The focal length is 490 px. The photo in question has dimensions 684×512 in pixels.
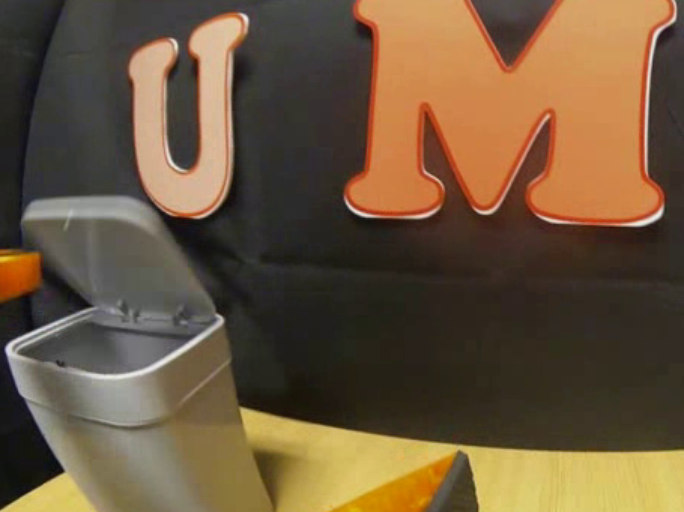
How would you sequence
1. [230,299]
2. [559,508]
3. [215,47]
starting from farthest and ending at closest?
[230,299], [215,47], [559,508]

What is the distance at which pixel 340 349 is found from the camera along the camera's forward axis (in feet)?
2.374

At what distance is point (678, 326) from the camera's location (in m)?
0.508

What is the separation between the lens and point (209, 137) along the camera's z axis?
696mm

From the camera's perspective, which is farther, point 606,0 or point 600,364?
point 600,364

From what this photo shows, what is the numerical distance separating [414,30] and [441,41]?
0.041m

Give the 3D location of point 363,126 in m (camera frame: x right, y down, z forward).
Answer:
(0.018, -0.185, 0.603)

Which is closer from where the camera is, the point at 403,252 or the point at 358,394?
the point at 403,252

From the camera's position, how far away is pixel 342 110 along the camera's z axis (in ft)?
1.986

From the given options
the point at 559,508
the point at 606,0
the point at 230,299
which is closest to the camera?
the point at 606,0

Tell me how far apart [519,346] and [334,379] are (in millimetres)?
304

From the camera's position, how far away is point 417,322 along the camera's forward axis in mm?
663

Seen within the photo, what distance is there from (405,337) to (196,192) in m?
0.408

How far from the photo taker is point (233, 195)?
27.97 inches

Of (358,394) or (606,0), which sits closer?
(606,0)

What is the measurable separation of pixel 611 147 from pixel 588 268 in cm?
17.7

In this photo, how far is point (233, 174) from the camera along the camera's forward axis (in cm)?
69.9

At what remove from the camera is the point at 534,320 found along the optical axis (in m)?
0.593

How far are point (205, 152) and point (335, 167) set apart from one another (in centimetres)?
22.9

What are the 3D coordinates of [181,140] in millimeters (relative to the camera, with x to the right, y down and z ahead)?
(-280, -194, 727)

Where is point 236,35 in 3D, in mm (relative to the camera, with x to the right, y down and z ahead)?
(-195, -347, 636)

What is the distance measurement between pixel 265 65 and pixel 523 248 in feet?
1.519

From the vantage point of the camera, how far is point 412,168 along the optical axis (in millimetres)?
596
